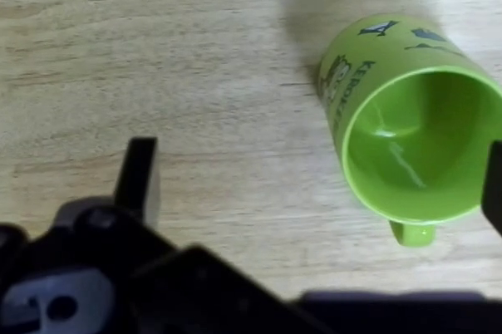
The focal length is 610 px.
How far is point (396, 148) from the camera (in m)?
0.37
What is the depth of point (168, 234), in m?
0.43
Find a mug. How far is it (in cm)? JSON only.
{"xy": [382, 71], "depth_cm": 28.5}
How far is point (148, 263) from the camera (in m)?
0.10
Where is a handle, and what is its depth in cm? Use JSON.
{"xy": [412, 235], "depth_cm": 33.0}
